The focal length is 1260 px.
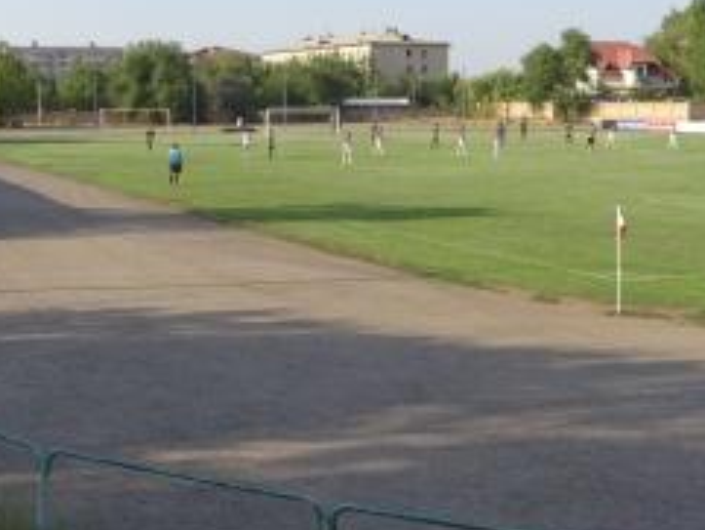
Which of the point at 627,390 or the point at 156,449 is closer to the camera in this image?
the point at 156,449

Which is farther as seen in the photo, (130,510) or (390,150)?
(390,150)

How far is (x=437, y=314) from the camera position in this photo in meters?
19.7

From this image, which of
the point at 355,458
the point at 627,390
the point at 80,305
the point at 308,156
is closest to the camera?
the point at 355,458

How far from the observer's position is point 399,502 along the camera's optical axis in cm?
1015

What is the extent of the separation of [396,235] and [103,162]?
127 ft

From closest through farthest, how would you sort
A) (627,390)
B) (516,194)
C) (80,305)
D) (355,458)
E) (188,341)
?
(355,458), (627,390), (188,341), (80,305), (516,194)

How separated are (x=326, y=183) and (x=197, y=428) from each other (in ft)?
123

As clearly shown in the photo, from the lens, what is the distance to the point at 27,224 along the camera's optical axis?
3431 cm

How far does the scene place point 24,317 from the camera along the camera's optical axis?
1922 centimetres

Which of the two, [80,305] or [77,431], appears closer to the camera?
[77,431]

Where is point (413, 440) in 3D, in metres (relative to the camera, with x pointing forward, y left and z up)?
(12.09, -0.57, -1.64)

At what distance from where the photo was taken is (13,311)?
1977 centimetres

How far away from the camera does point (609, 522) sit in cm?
963

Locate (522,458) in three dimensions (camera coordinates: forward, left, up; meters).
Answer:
(11.47, -1.50, -1.70)

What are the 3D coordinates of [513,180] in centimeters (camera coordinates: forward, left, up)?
(5099, -644, 344)

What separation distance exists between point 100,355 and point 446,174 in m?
39.8

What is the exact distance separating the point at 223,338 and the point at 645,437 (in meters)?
6.96

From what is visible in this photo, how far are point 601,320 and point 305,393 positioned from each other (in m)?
6.72

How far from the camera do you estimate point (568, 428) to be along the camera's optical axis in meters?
12.6

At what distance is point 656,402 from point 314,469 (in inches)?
180

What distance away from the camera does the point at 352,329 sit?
1835cm

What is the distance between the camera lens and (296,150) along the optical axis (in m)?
78.9
